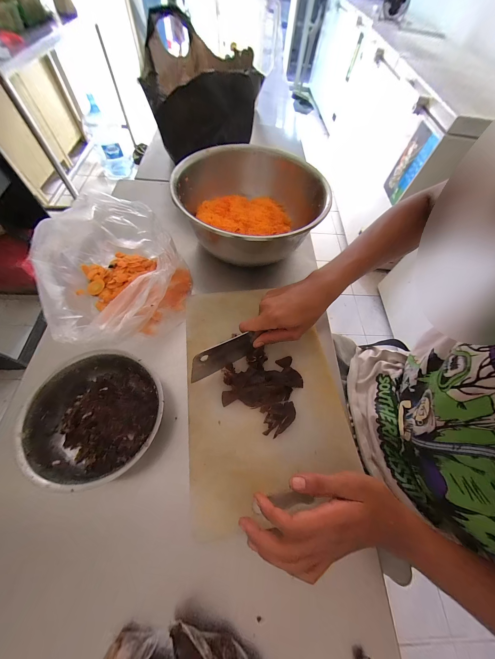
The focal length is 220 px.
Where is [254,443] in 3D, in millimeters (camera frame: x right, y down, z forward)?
(10, 158, 307)

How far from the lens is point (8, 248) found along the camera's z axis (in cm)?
113.3

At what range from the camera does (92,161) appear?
1.702m

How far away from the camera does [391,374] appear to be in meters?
0.419

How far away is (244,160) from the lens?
47.3 cm

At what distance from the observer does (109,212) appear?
0.388 metres

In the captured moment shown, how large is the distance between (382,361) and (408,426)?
15.6 cm

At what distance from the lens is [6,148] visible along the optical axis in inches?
49.86

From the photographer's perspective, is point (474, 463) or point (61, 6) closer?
point (474, 463)

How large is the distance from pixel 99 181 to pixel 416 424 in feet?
7.943

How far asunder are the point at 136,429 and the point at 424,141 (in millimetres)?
1484

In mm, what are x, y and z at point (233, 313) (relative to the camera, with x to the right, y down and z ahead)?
(-26, -29, 409)

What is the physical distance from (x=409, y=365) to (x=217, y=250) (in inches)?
15.77

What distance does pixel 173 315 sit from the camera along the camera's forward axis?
39.3 cm

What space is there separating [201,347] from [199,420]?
115 mm

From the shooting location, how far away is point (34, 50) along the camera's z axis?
123.9 centimetres

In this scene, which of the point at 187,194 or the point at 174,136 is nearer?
the point at 187,194

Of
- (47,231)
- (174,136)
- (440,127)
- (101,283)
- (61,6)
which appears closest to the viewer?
(47,231)

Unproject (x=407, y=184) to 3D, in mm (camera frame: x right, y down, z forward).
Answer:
(761, -687, 1058)

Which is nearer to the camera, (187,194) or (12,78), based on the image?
(187,194)

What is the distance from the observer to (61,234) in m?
0.337

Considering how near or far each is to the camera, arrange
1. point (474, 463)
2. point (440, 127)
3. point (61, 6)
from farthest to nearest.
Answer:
point (61, 6)
point (440, 127)
point (474, 463)

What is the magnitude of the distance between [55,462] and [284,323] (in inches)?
13.06
